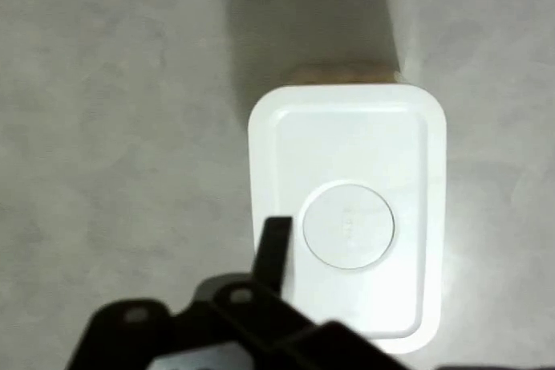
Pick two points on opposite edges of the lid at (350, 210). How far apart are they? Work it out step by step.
Physical size ≈ 10.6 cm
Edge pixels: (252, 210), (445, 210)
Size in the image = 445 − 252 = 193 px
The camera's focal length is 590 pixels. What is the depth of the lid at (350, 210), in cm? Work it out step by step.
Depth = focal length × physical size ÷ size in the image = 590 × 10.6 ÷ 193 = 32.4 cm
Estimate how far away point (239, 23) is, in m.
0.455
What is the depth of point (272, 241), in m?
0.138
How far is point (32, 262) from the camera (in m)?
0.516
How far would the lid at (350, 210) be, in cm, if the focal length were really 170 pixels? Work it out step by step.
Depth = focal length × physical size ÷ size in the image = 170 × 10.6 ÷ 193 = 9.3 cm
